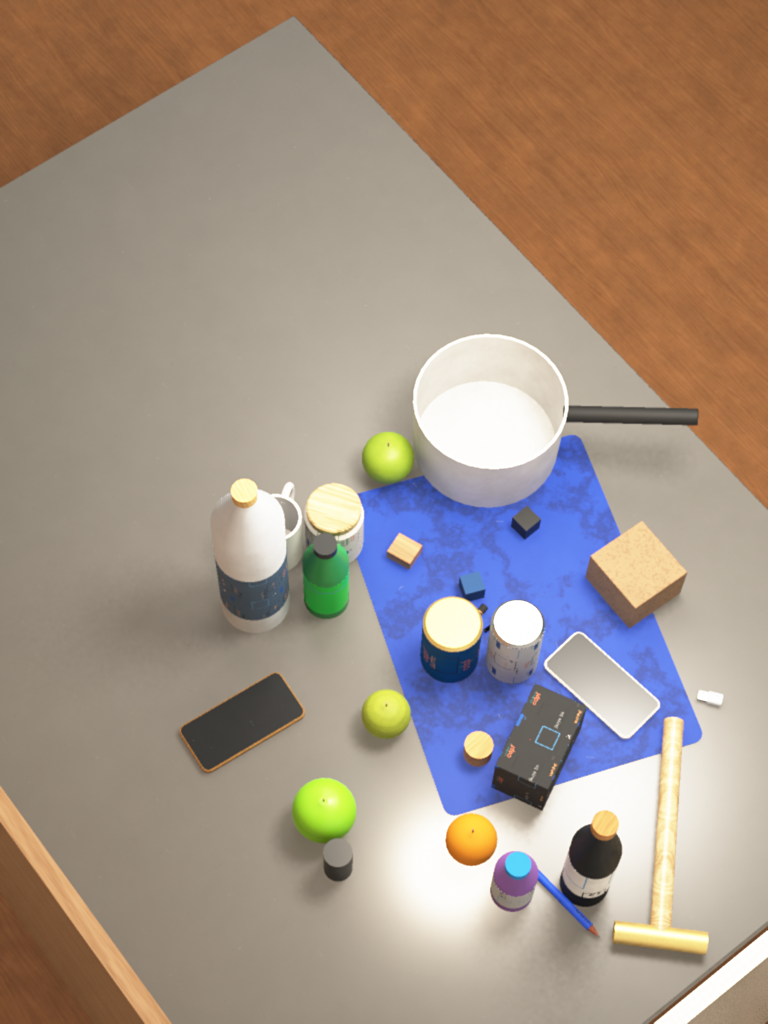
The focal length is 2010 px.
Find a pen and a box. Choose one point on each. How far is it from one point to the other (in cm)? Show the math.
Pen: at (567, 904), depth ≈ 241.3 cm
Box: at (538, 746), depth ≈ 242.7 cm
Offset in the image plane ≈ 19.1 cm
Depth offset = 242.7 - 241.3 = 1.4 cm
Distance = sqrt(offset in the image plane^2 + depth offset^2) = sqrt(19.1^2 + 1.4^2) = 19.2 cm
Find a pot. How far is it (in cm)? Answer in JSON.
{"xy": [502, 419], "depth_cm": 271.9}
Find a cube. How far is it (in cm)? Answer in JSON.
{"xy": [525, 522], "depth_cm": 262.4}
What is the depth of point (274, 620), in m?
2.563
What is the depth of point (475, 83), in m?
3.792
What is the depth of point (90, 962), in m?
2.088
